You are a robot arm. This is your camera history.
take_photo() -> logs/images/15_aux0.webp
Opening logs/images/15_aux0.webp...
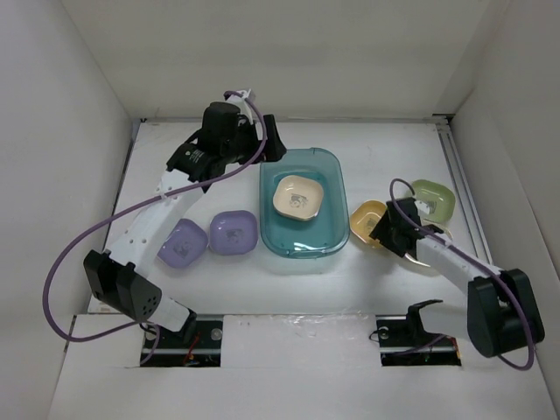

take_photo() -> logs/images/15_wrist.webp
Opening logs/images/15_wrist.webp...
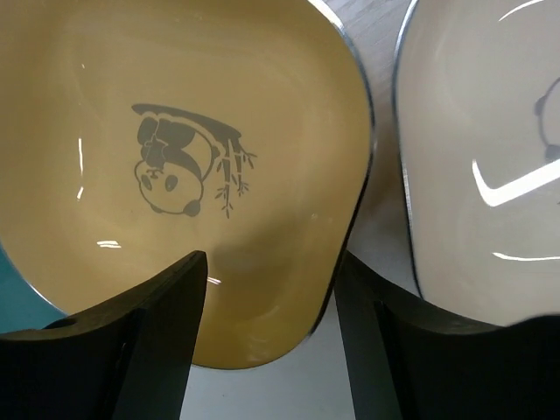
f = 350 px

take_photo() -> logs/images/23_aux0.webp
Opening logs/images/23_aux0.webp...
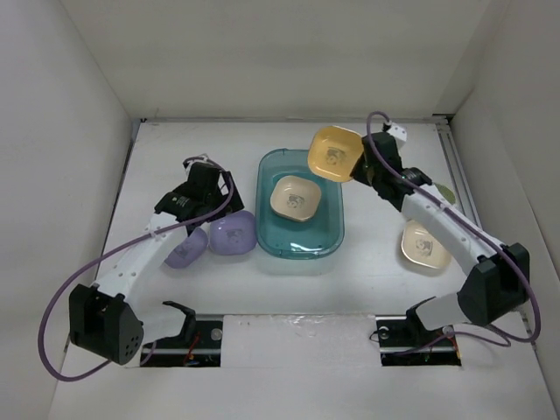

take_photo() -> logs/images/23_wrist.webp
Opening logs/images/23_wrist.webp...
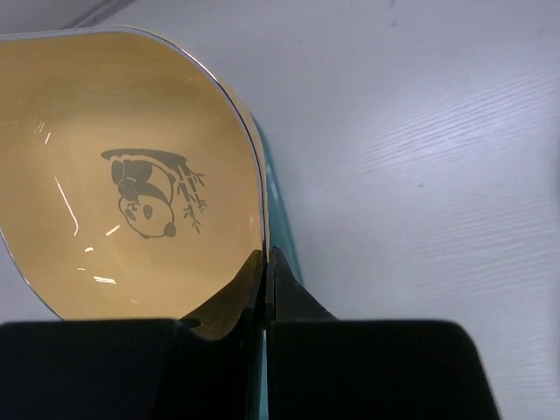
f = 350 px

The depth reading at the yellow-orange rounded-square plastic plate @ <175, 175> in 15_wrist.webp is 0.155 m.
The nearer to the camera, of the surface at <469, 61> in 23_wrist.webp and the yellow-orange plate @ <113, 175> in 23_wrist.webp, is the yellow-orange plate @ <113, 175> in 23_wrist.webp.
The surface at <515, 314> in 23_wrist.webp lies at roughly 0.277 m from the camera.
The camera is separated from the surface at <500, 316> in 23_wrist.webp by 0.280 m.
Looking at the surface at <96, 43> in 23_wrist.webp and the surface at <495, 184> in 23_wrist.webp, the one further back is the surface at <495, 184> in 23_wrist.webp.
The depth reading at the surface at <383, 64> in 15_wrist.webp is 0.123 m.
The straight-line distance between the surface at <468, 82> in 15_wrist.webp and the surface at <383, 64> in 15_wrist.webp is 0.029 m.
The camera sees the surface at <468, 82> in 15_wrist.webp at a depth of 0.111 m.
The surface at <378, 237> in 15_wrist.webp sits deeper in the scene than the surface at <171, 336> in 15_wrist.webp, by 0.045 m.
